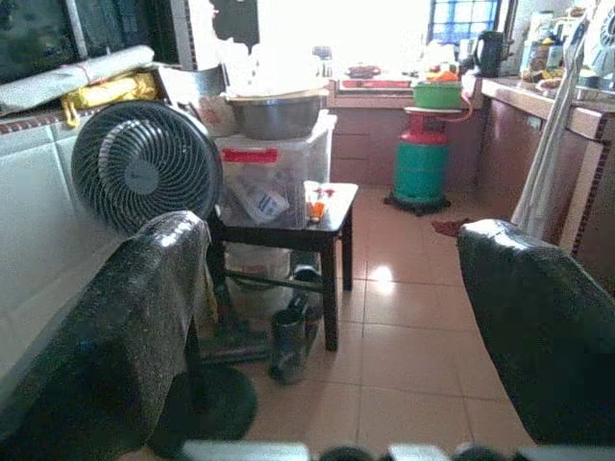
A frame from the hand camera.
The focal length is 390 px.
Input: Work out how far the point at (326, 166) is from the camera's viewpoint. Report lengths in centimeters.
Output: around 122 cm
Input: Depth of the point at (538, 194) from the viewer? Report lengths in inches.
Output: around 51 in
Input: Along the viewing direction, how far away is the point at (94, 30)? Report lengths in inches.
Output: around 34 in
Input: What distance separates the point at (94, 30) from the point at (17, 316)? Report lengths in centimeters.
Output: around 62 cm
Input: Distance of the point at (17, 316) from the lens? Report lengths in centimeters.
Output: around 63 cm
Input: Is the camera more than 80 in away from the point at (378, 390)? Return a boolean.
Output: false
